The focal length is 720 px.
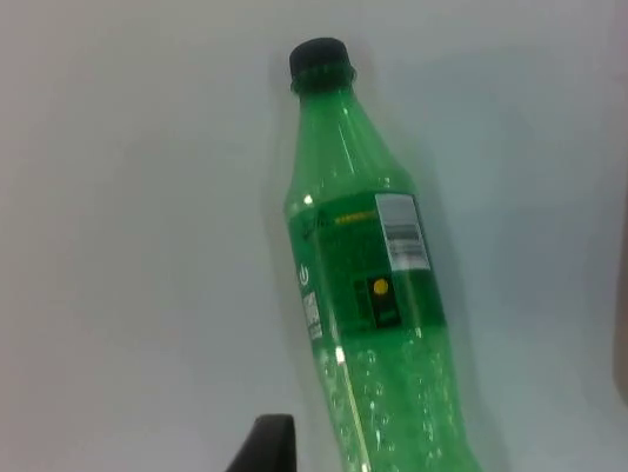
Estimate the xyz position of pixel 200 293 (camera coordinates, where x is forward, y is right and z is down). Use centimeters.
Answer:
(35.3, -5.6, 2.8)

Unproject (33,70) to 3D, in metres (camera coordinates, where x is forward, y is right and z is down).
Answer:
(0.388, -0.148, -0.087)

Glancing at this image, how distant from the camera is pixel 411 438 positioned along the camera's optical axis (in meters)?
0.284

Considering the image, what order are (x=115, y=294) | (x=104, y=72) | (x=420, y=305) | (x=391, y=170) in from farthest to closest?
(x=104, y=72)
(x=115, y=294)
(x=391, y=170)
(x=420, y=305)

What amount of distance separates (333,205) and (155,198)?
111 mm

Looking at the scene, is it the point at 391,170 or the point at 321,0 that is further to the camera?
the point at 321,0

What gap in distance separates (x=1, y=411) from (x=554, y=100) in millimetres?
311

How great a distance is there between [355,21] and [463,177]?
0.336ft

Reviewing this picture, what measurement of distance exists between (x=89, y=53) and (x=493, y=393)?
10.62 inches

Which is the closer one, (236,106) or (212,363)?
(212,363)

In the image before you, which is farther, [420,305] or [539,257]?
[539,257]

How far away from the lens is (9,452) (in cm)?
33.7

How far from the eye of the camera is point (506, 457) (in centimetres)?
32.6

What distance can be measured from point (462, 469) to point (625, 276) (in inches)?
11.10

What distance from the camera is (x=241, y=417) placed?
337mm

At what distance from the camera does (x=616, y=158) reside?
0.362 m

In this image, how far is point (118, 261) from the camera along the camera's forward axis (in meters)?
0.359

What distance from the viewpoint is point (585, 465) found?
0.325 m

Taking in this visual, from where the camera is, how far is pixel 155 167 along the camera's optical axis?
1.217 ft

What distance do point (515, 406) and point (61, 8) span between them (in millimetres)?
312

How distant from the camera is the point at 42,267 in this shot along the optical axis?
1.179ft

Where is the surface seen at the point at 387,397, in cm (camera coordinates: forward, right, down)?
(28.5, 2.9, 6.4)

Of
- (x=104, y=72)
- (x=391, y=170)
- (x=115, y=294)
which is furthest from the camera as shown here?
(x=104, y=72)
